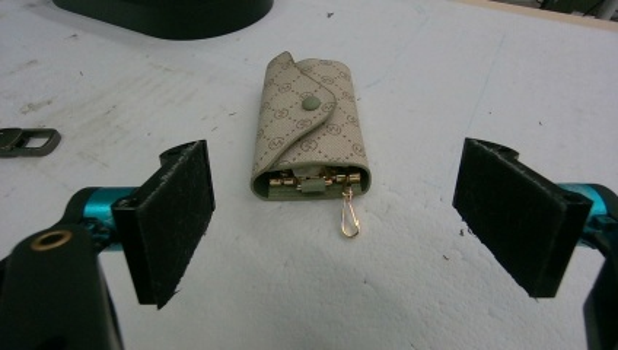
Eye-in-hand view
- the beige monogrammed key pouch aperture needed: 5.6 centimetres
